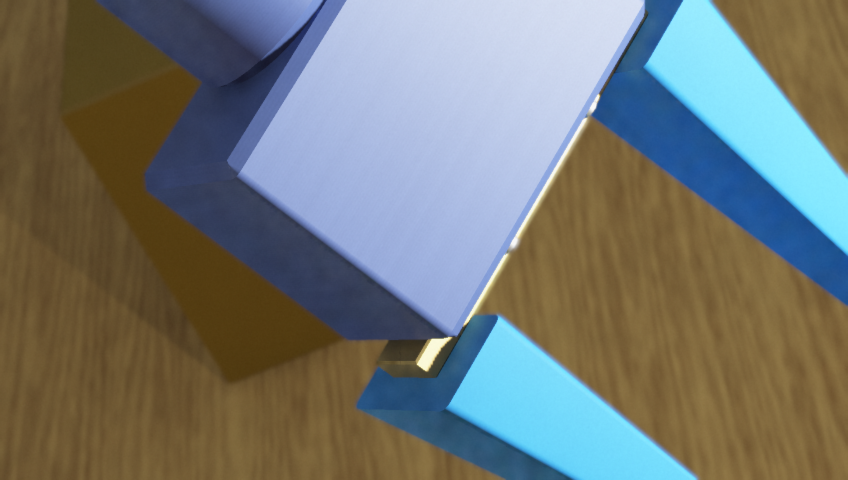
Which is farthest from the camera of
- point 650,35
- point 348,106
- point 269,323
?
point 269,323

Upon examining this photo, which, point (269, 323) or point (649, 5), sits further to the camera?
point (269, 323)

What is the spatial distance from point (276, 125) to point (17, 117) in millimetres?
3136

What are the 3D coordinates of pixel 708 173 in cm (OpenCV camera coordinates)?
(6.2, -1.4, 65.7)

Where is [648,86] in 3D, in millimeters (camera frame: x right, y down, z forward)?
(47, -32, 632)

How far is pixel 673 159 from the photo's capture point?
0.66 meters

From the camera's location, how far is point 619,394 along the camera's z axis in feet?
9.16

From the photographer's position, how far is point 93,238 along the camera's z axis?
3.39 metres

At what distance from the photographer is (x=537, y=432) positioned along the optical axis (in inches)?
24.11

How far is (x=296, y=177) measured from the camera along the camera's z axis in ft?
1.92

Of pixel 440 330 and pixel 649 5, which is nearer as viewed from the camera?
pixel 440 330

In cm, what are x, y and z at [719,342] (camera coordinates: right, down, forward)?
(27.4, 9.5, 278.8)

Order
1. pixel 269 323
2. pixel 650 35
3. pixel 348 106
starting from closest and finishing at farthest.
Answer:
pixel 348 106
pixel 650 35
pixel 269 323

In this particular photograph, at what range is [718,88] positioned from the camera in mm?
635

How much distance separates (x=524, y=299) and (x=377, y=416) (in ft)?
7.66

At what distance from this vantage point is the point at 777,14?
315.2 centimetres

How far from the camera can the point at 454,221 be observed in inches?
23.60

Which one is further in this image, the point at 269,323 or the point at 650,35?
the point at 269,323

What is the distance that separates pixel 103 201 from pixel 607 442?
9.359 feet

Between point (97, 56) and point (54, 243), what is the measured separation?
550 mm

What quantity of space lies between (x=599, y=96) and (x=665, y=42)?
0.02 metres

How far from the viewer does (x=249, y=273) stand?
298.2 cm

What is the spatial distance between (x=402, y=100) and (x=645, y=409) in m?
2.18
